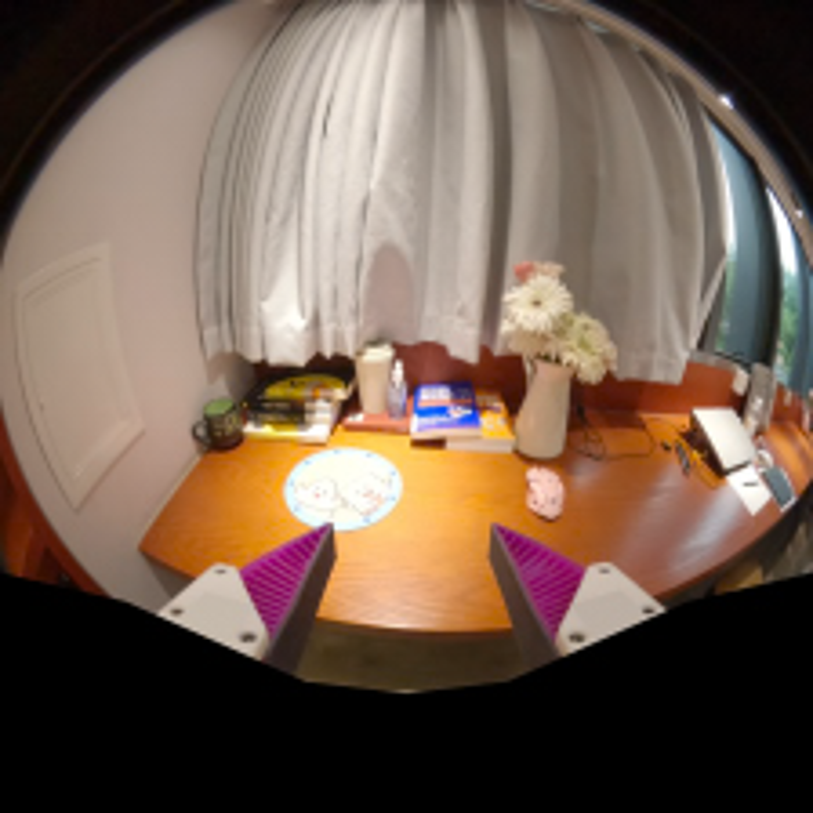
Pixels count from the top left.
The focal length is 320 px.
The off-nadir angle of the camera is 60 deg.
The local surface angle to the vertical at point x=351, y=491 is 89 deg.
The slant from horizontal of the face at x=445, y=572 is 0 deg.
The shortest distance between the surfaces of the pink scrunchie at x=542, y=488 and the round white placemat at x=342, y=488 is 0.226m.
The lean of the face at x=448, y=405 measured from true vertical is 84 deg.
